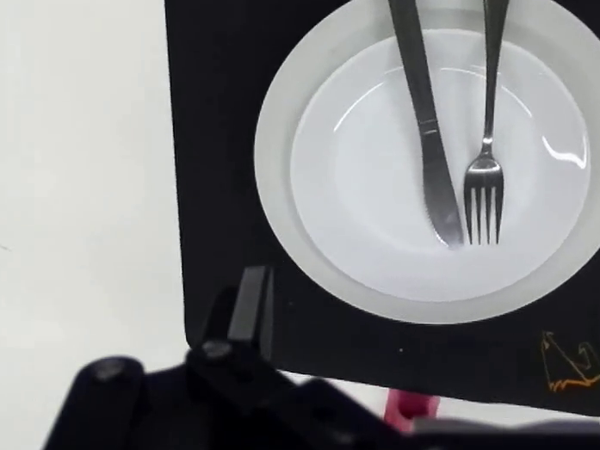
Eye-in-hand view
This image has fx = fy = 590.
### Please estimate how far the fork @ 493,37 lies from the knife @ 417,80. (in cm)
4.9

### closer to camera: the black mat @ 220,166 or the fork @ 493,37?
fork

### how far is it the spot at pixel 58,90 to the black mat @ 220,166
(in cm)
12.8

### How far does the camera sit from the spot at pixel 44,170, in cm?
46.1

### Is the knife @ 417,80 nearer the camera than the spot at pixel 58,90, or is it the reverse?
knife @ 417,80

### I'd like the distance from the camera to the spot at pixel 385,224. (in cm)
41.7

### Q: distance between the spot at pixel 44,170 and the spot at pixel 385,224, in cm?
26.5

### Calculate the distance from the spot at pixel 207,207 to the spot at pixel 424,398. (in cm)
24.2

